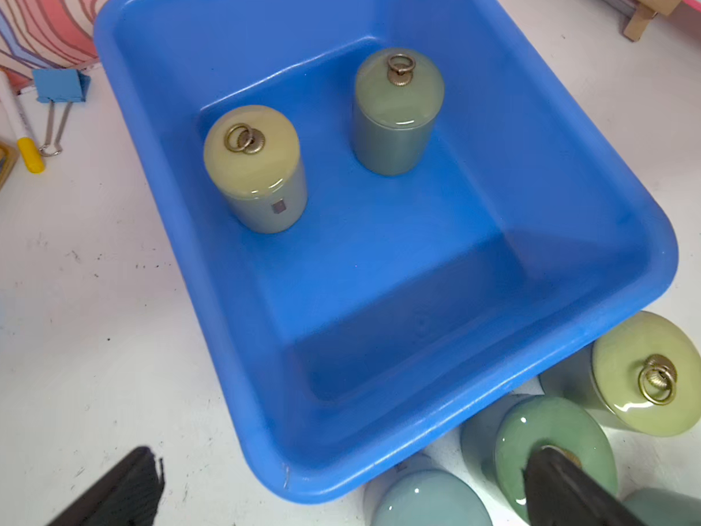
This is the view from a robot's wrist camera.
Prompt: how far should the hand go to the side and up or down to be in front of the green canister at (398, 84)
A: 1.9 in to the right and 2.2 in up
B: 1.9 in to the left and 2.2 in down
C: 1.9 in to the right and 2.2 in down
D: 1.9 in to the left and 2.2 in up
Response: A

Prompt: Is it a move to the right to line the TCP up with the yellow-lidded canister at (252, 144)?
A: No
B: Yes
Response: A

Prompt: How much approach distance remains between the fingertips and the green canister at (398, 84)?
A: 22.4 in
B: 43.6 in
C: 11.5 in
Response: C

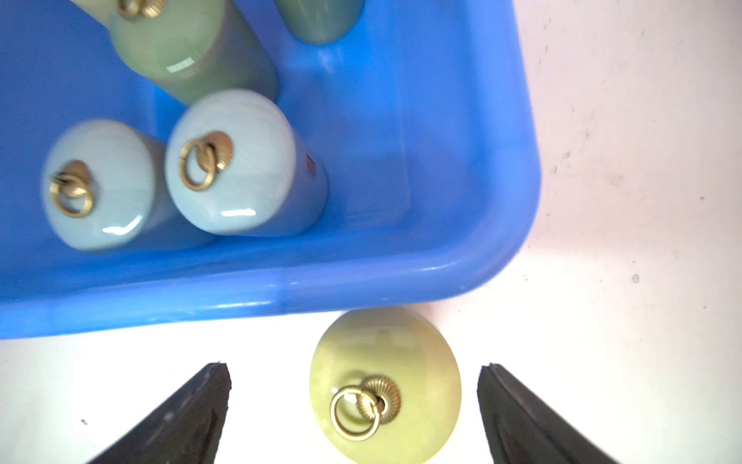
Prompt: how far should the hand go to the side and up or down to be in front of the lid at (99, 168)
A: 6.1 in to the right and 2.0 in down
B: 6.1 in to the left and 2.0 in down
C: 6.1 in to the left and 2.0 in up
D: 6.1 in to the right and 2.0 in up
Response: C

Prompt: Is it a move to the right to line the TCP up with the blue basket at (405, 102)?
A: No
B: Yes
Response: B

Prompt: How much approach distance remains between the fingertips and the lid at (99, 168)?
A: 3.5 in
B: 1.2 in
C: 2.0 in
Response: A

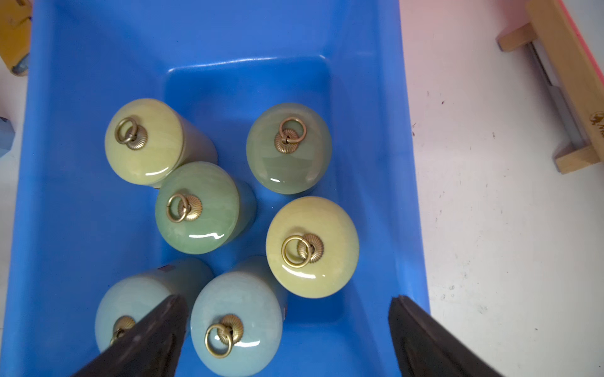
Prompt: how far should the hand go to the side and up or down to be in front of the tea canister at (152, 140)
A: 5.3 in to the right and 1.4 in down
B: 5.3 in to the right and 1.4 in up
C: 5.3 in to the left and 1.4 in down
D: 5.3 in to the left and 1.4 in up
Response: D

Prompt: Is it a move to the right to line the TCP up with the blue basket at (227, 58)?
A: Yes
B: No
Response: B

Prompt: How much approach distance remains between the fingertips and the tea canister at (152, 140)?
A: 11.6 in
B: 7.8 in
C: 5.3 in
D: 3.6 in
Response: C

